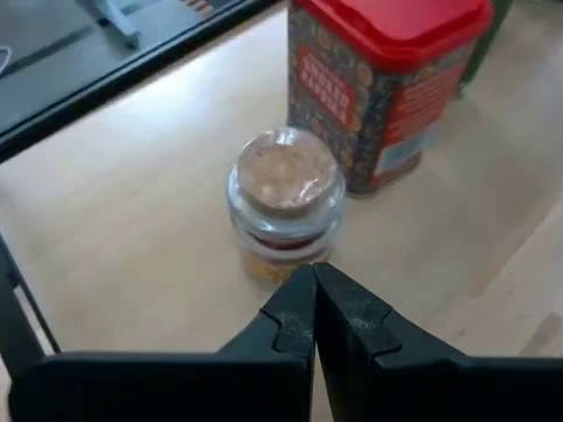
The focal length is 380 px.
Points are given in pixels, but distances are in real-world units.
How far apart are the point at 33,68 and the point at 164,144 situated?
67.10 inches

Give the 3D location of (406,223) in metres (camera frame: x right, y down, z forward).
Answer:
(0.111, 0.011, 0.339)

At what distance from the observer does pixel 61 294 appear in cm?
30.9

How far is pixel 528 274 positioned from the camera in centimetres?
31.3

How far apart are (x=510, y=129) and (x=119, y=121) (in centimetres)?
41.2

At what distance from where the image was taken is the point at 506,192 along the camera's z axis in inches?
13.92

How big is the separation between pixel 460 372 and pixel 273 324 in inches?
1.50

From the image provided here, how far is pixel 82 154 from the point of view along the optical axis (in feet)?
1.26

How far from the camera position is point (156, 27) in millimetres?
1784

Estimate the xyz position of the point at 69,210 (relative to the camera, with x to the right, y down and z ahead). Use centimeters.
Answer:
(-19.9, 0.0, 35.0)

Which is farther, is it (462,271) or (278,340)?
(462,271)

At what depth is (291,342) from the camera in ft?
0.20

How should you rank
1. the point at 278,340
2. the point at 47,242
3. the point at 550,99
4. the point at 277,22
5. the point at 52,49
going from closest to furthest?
the point at 278,340
the point at 47,242
the point at 550,99
the point at 277,22
the point at 52,49

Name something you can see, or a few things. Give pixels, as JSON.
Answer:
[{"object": "red box", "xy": [388, 82]}, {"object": "cork-topped clear glass jar", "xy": [285, 194]}]

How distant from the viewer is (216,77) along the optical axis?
438mm

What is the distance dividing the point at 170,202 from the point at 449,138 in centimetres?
28.4

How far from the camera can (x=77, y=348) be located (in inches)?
11.28

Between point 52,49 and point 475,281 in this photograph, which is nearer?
point 475,281
